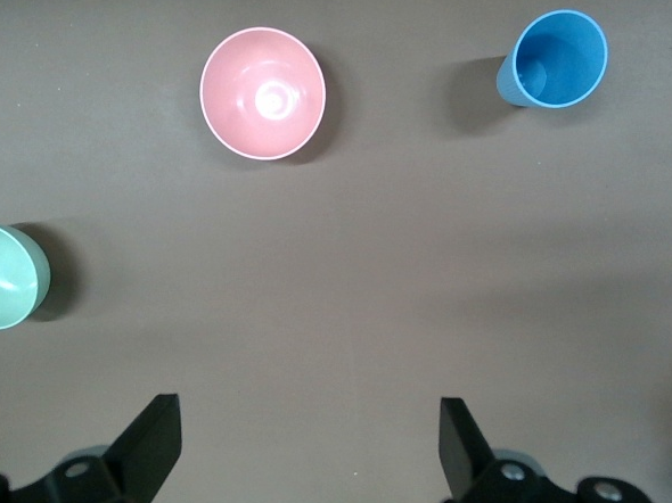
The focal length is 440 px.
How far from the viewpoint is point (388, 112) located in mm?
506

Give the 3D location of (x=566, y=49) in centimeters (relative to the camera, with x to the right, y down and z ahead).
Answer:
(22.9, -20.1, 42.8)

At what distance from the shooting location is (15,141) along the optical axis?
55.2 centimetres

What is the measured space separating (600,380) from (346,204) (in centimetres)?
39.1

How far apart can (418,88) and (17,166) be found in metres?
0.508

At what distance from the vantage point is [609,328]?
1.754ft

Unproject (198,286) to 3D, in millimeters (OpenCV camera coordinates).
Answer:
(-177, 44, 571)

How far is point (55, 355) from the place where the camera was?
2.003 feet

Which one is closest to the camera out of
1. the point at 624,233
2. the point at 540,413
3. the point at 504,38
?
the point at 504,38

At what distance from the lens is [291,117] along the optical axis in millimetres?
509

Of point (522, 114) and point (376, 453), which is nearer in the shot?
point (522, 114)

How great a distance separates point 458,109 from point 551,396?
380mm

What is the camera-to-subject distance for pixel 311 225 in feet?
1.777

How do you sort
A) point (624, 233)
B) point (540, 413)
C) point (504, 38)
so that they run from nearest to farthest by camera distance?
point (504, 38), point (624, 233), point (540, 413)

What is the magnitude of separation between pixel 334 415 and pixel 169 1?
1.804 ft

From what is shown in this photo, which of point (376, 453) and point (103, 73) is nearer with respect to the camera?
point (103, 73)

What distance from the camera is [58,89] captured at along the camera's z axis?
0.534 m

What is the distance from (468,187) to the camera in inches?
20.29

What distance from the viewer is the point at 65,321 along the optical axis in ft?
1.963

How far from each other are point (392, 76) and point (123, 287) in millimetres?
430

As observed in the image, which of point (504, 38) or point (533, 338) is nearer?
point (504, 38)

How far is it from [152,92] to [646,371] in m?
0.698

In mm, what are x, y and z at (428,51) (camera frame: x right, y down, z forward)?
(104, -225, 489)
